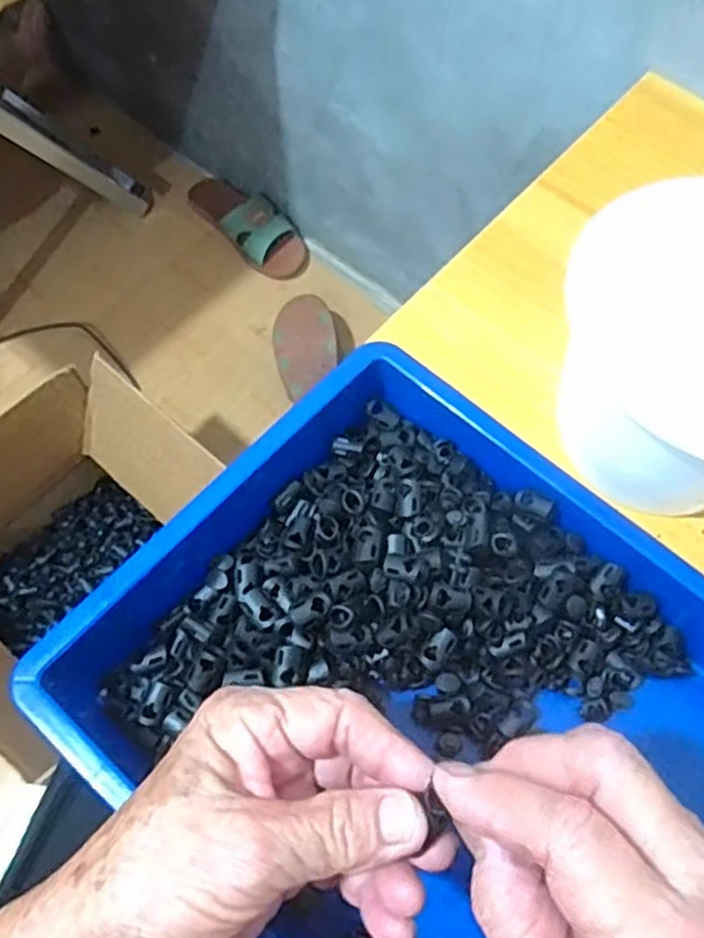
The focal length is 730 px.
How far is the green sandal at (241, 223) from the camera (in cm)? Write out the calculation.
Edge pixels: (205, 177), (301, 274)
Physical span ~ 21.0 cm
Span in the image = sqrt((301 - 205)**2 + (274 - 177)**2) = 136 px
Distance = focal length * physical span / span in the image = 730 * 21.0 / 136 = 112.7 cm
